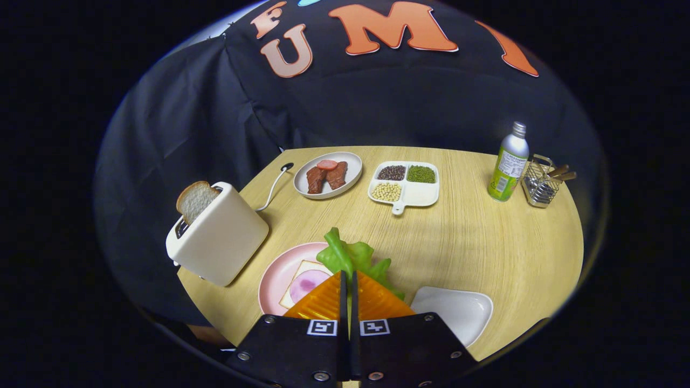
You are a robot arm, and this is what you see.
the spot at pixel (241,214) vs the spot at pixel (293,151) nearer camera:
The spot at pixel (241,214).
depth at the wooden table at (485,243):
10 in.
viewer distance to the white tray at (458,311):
7 in.
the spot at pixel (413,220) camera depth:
13 in.
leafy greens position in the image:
(350,257)
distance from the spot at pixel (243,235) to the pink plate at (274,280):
5 in.
